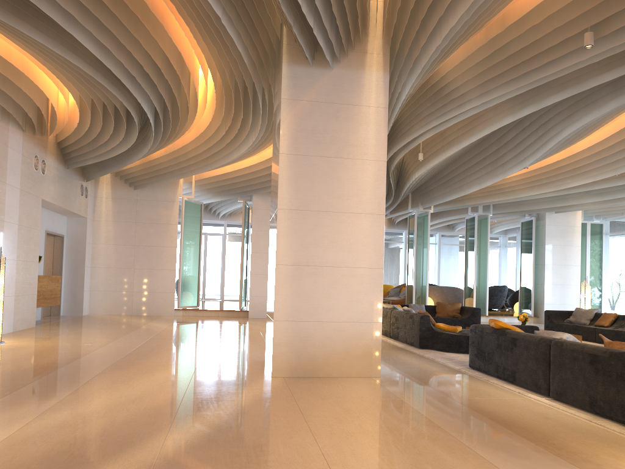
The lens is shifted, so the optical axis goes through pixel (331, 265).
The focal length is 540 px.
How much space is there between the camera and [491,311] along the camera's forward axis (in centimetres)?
2058

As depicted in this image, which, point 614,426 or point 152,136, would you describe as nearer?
point 614,426

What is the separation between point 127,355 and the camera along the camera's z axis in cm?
730

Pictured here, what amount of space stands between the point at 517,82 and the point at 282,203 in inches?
127

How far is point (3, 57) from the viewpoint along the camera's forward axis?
297 inches

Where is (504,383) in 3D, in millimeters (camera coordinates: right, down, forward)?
(1924, 1304, 6012)

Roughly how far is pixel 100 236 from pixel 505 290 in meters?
14.3

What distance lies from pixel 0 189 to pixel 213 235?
13.8 m

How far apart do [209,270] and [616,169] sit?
16.1 metres

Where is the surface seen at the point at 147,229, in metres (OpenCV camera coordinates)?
(-5.19, -1.01, 15.28)

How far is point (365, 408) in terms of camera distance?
4625 mm

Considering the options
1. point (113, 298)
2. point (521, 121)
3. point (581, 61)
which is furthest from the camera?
point (113, 298)

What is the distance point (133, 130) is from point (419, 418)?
314 inches

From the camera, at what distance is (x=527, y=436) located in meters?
3.92

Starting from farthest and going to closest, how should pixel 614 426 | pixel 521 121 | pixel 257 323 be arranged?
pixel 257 323 > pixel 521 121 > pixel 614 426

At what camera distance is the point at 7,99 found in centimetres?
863

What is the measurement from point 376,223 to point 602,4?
309 centimetres

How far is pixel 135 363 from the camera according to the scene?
22.0ft

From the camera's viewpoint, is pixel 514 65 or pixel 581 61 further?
pixel 514 65

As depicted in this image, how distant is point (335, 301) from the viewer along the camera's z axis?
6147 mm

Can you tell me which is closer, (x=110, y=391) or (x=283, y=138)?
(x=110, y=391)

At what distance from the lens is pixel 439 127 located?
335 inches

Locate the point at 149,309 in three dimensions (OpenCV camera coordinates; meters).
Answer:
(-5.10, 1.22, 15.23)
